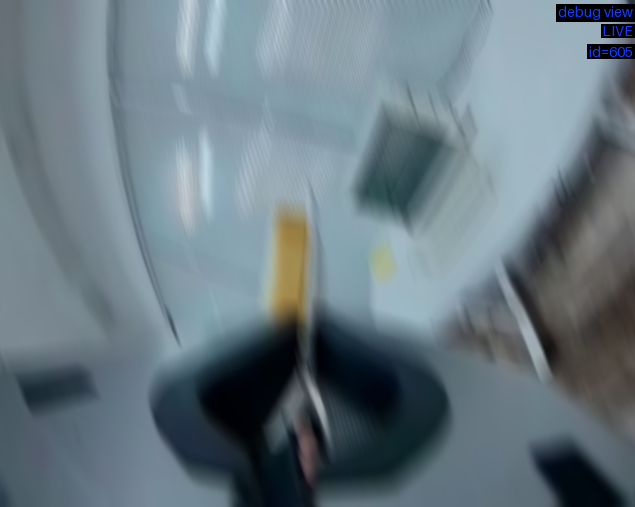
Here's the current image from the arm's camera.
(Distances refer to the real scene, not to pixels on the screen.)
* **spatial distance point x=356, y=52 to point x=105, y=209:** 1.945 m
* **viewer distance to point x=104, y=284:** 2.205 m
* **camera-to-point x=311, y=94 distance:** 0.757 m
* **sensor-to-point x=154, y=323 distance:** 2.498 m
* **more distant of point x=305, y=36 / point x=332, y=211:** point x=332, y=211
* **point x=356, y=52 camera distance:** 0.631 m
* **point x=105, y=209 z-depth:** 1.372 m
